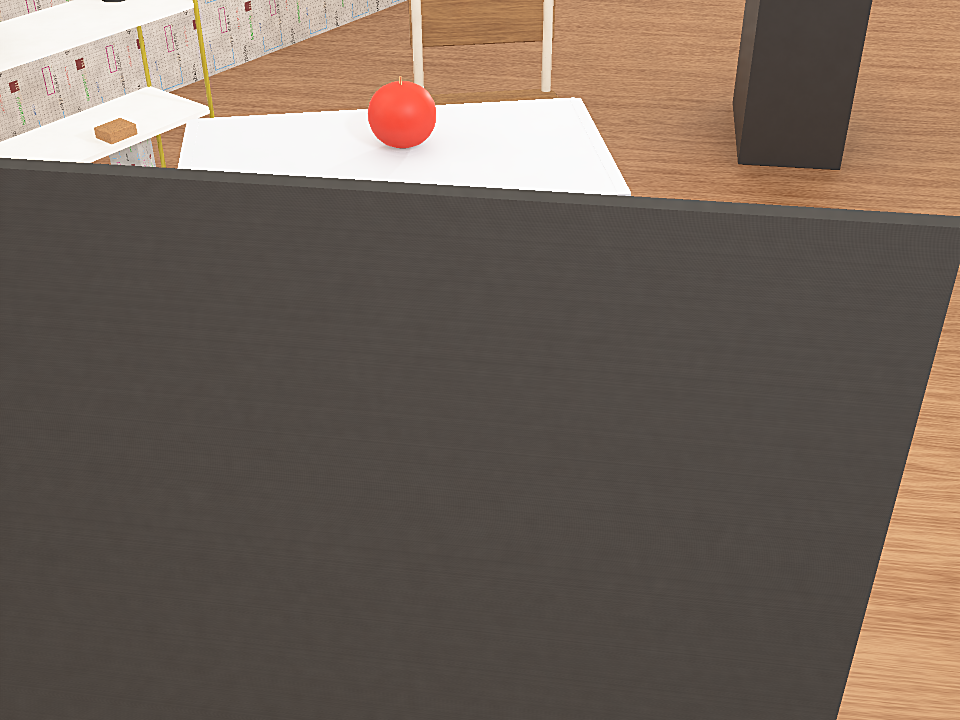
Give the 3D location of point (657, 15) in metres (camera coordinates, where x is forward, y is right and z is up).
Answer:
(5.392, 0.838, 1.626)

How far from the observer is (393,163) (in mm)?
1358

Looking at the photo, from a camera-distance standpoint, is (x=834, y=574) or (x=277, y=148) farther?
(x=277, y=148)

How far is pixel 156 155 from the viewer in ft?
13.594

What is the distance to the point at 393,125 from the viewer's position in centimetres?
134.5

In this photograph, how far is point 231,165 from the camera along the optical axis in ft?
4.447

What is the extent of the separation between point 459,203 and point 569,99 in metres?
0.632

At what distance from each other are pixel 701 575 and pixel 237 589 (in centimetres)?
50.0

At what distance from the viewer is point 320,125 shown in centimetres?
145.1

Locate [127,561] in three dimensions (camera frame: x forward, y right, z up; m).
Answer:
(1.249, -0.385, -0.220)

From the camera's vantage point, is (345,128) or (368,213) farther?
(345,128)

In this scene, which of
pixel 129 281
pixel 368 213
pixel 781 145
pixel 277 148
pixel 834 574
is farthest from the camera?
pixel 781 145

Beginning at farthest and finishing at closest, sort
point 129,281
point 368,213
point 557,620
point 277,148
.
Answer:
point 277,148 → point 557,620 → point 129,281 → point 368,213

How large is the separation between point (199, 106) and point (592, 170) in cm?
153.3

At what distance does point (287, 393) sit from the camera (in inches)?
42.53

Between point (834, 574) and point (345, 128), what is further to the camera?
point (345, 128)

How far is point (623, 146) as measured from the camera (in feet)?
13.732

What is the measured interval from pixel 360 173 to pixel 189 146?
0.753ft

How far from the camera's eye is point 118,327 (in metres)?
1.065

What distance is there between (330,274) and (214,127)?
0.542 meters

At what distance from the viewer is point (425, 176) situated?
1.328m

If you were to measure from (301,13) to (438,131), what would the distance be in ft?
12.854

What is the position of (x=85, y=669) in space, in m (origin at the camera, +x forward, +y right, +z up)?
(1.370, -0.473, -0.371)
